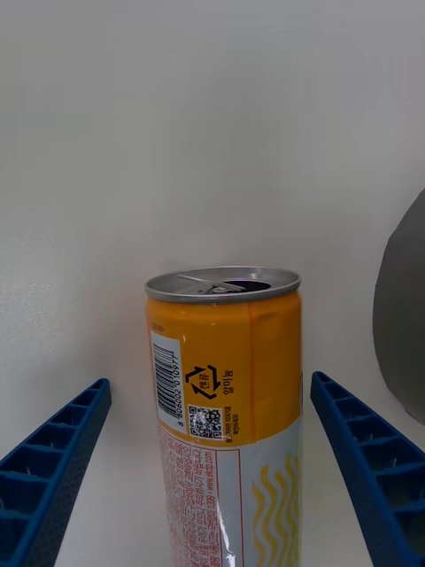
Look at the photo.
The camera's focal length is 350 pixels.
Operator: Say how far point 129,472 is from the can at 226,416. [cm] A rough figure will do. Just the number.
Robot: 8
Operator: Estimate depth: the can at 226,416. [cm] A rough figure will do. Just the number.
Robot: 10
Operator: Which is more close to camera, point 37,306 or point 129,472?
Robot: point 37,306
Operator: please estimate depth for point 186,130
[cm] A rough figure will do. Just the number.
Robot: 13
